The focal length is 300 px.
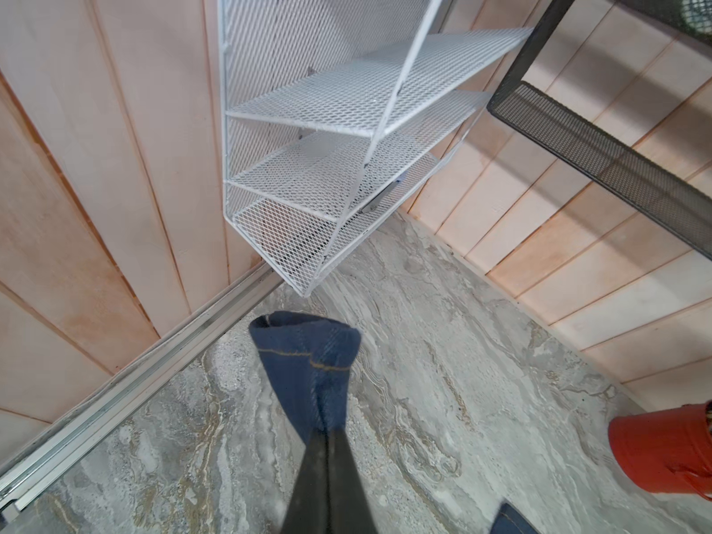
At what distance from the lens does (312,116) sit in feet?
0.608

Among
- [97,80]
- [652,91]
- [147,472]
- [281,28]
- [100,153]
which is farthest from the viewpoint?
[652,91]

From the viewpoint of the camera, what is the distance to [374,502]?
330mm

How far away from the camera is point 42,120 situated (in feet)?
0.513

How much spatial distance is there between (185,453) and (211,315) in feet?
0.512

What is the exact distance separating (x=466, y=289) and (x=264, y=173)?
0.390 meters

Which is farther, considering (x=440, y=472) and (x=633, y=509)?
(x=633, y=509)

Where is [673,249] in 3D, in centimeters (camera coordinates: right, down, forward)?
(40.4, -2.1, 42.7)

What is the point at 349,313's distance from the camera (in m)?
0.442

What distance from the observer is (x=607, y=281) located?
19.16 inches

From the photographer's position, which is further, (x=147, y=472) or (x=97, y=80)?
(x=147, y=472)

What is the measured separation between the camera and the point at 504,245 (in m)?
0.544

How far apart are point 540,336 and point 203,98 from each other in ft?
1.854

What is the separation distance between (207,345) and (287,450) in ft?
0.508

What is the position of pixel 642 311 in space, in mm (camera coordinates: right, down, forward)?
(418, 62, 482)

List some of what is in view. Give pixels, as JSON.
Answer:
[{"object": "white mesh rack", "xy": [324, 185]}, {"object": "bunched cuff", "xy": [305, 360]}]

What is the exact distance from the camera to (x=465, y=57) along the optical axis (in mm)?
250

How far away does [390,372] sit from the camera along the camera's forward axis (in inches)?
16.28
